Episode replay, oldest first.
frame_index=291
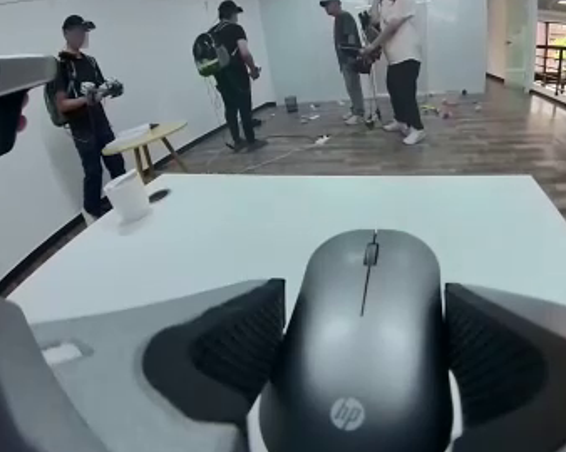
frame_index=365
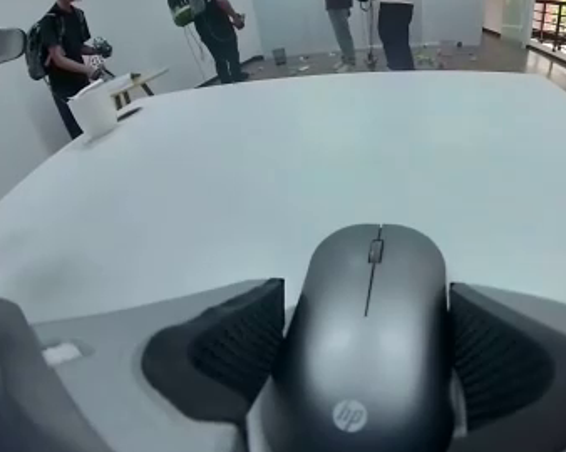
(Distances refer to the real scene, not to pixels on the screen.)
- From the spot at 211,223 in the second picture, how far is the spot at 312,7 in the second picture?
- 4.72 metres
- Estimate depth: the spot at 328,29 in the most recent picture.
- 3.43 metres
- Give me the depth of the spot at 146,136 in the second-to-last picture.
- 1.39 metres
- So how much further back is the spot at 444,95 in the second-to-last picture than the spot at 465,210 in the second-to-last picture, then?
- 2.85 metres
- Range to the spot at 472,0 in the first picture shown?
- 2.16 metres
